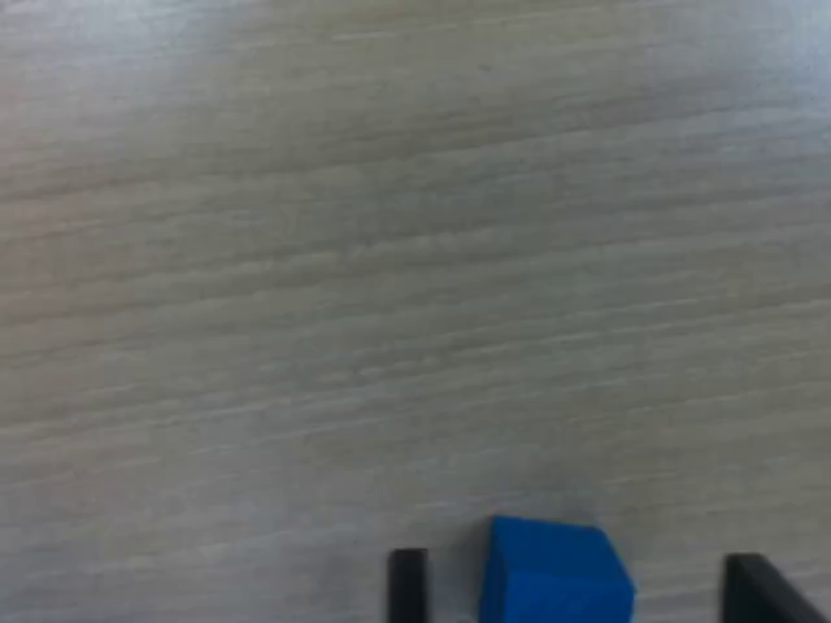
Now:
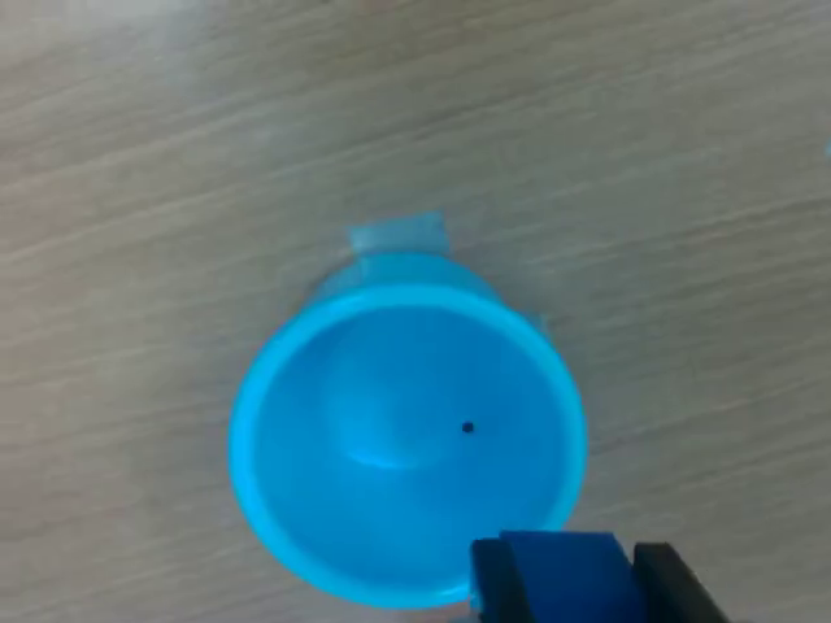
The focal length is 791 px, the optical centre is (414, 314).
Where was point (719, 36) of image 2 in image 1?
[352, 369]
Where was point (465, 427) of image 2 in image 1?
out of view
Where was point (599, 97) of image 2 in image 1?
[166, 434]
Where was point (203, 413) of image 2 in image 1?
out of view
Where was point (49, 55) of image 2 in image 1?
out of view
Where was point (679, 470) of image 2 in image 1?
out of view
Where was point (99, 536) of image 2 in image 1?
out of view
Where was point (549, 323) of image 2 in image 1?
out of view
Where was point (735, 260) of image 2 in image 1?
out of view
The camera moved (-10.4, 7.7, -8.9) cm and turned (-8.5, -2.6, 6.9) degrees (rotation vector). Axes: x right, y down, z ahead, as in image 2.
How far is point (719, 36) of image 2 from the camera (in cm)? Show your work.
In image 1: (352, 369)
Lens distortion: small
Without the rotation = (352, 369) rotated by (8.5, 2.6, -6.9) degrees = (388, 257)
Shift in x = 388 - 719 = -331 px
Pixels from centre = 388 - 414 = -26 px
Depth = (focal length · move right - pixels from centre · move ahead) / shift = (791 · (-10.4) - (-26) · (-8.9)) / (-331) = (-8226.4 - 231.4) / (-331) = -8457.8 / (-331) = 25.6 cm
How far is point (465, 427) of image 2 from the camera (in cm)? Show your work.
In image 1: out of view, so can't triangulate
Depth by eye ≈ 29.6 cm
